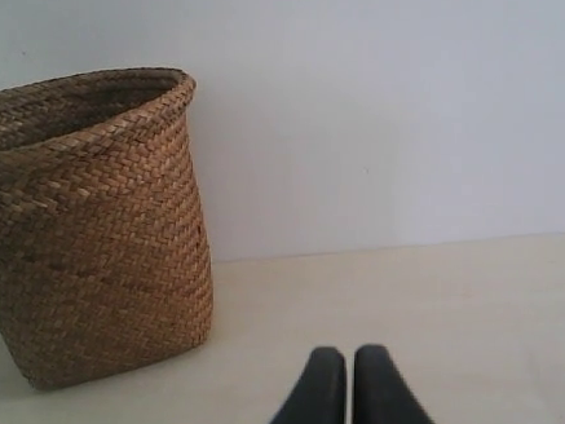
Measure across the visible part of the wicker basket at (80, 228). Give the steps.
Real size: about 31.6 cm
Edge pixels: (62, 78), (88, 380)
Size in the image = sqrt((88 - 62)^2 + (380 - 78)^2) = 303 px
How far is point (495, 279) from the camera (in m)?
0.68
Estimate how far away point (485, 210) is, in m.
0.74
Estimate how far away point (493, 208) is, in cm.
73.8
